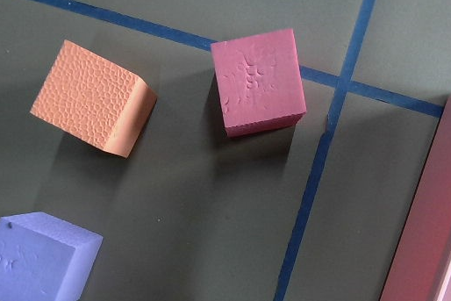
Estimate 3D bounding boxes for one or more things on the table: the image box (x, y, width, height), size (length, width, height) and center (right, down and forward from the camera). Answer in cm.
- orange foam cube: [30, 40, 127, 117]; [6.5, 5.8, 6.1]; [-9.7, -3.5, 32.9] cm

